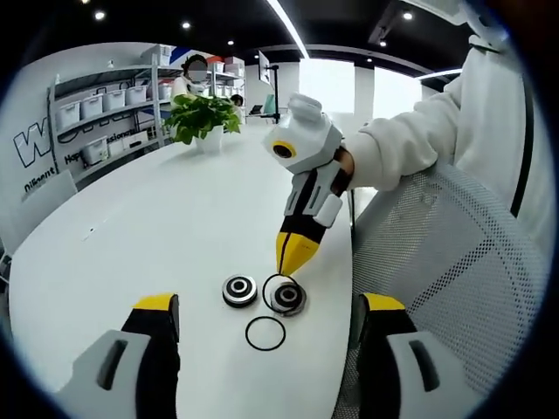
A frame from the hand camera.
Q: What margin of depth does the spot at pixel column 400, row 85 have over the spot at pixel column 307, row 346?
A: 132.9 inches
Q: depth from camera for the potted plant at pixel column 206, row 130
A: 28.4 inches
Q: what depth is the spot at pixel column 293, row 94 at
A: 6.8 inches
